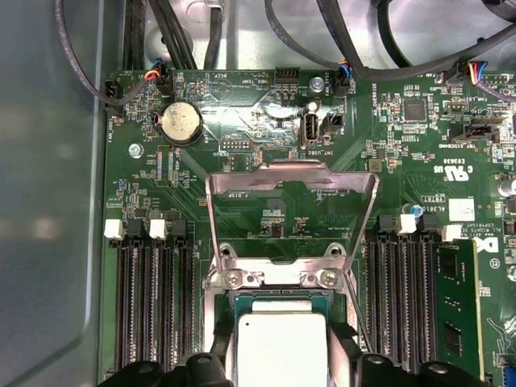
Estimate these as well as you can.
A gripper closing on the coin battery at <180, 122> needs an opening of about 1 in.
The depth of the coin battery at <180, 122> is 6 in.
